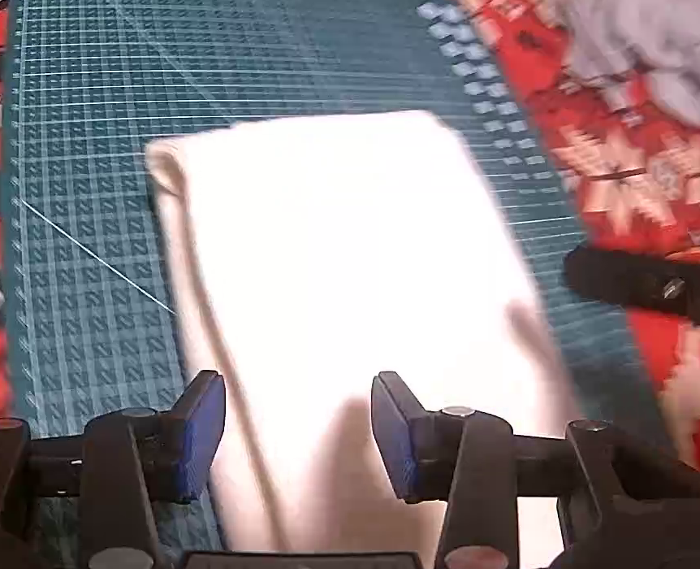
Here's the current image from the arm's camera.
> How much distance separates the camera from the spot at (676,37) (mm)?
Close to 449 mm.
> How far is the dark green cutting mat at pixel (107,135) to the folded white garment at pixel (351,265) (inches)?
5.0 in
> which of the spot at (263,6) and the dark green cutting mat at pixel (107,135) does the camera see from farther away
That would be the spot at (263,6).
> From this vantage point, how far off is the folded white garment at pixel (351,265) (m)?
That's 0.208 m.
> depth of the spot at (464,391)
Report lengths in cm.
20.6 cm, roughly.
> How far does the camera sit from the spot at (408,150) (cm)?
That's 24.7 cm.
